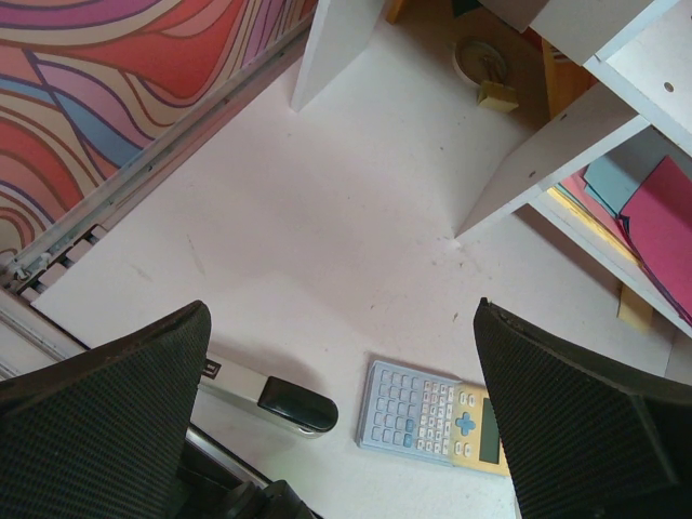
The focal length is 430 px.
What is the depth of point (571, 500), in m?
0.086
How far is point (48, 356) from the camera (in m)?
0.342
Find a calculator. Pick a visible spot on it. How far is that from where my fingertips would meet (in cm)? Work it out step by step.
Where the fingertips would meet: pixel (341, 310), depth ≈ 14.9 cm
Calculator: pixel (422, 415), depth ≈ 40.2 cm
Ahead = object depth - fingertip depth = 40.2 - 14.9 = 25.3 cm
Right of the fingertips ≈ 7.4 cm
Down from the fingertips ≈ 13.1 cm
Straight-line distance = √(ahead² + right² + down²) = √(25.3² + 7.4² + 13.1²) = 29.4 cm
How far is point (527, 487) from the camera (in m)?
0.106
